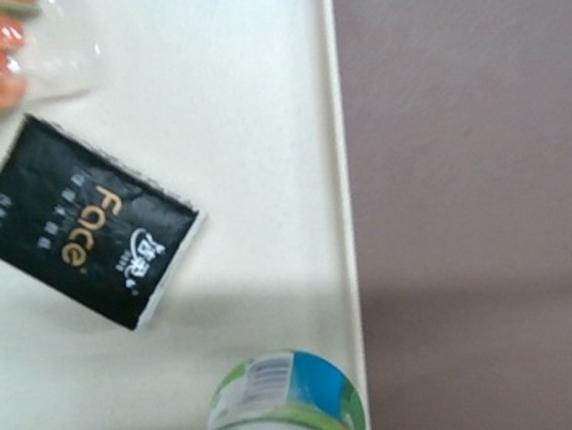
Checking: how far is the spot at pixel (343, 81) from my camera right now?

0.261 m.

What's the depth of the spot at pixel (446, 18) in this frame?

0.258 m.

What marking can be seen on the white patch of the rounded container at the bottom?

It has a barcode made of dark stripes.

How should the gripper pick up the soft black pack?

Grip it gently across its narrower sides so the soft wrapper isn't crushed or torn.

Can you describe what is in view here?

Several items sit on a pale, off-white surface with a raised edge, next to a plain brownish-grey area on the right. A black packet lies at an angle on the left, and a rounded container with green, blue and white on it is partly in view at the bottom. In the top left corner there is part of a clear plastic package with orange-red things by it.

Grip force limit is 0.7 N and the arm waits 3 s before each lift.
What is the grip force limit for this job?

0.7 N

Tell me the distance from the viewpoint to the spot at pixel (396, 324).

0.266 m.

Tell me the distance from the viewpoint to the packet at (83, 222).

0.236 m.

